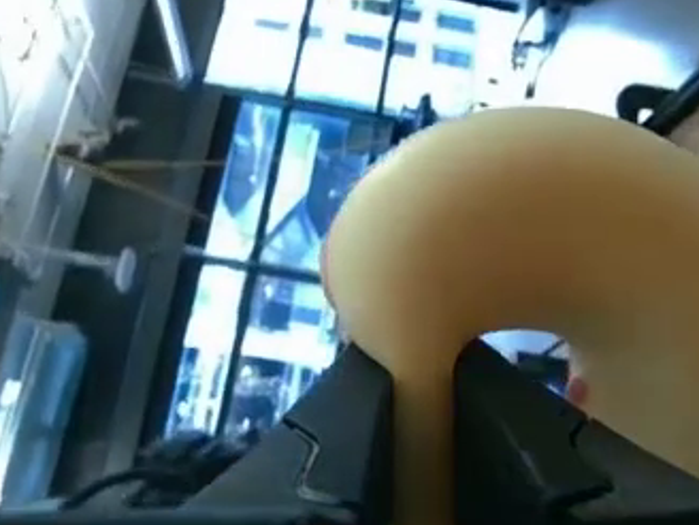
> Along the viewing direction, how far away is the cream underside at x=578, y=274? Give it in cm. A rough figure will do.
Close to 10 cm.
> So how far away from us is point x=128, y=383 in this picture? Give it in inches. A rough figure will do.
Roughly 174 in from the viewpoint.
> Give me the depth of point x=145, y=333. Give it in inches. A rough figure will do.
Maybe 177 in.
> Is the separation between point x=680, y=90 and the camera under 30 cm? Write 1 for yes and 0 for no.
0
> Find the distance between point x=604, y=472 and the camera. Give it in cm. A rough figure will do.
Looks like 6 cm.
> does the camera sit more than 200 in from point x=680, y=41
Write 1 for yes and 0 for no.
0
